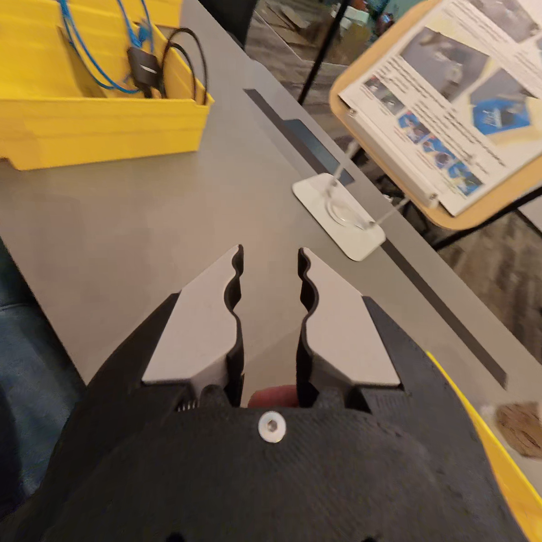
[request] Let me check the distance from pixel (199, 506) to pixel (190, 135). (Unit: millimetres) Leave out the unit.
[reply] 482
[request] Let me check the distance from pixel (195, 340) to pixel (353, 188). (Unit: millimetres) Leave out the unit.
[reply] 643
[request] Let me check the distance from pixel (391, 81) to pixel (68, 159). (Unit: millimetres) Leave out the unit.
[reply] 521
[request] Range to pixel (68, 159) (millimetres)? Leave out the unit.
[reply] 327
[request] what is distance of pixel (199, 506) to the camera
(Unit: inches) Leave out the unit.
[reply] 1.5
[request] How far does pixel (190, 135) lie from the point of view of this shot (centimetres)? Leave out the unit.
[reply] 40.6
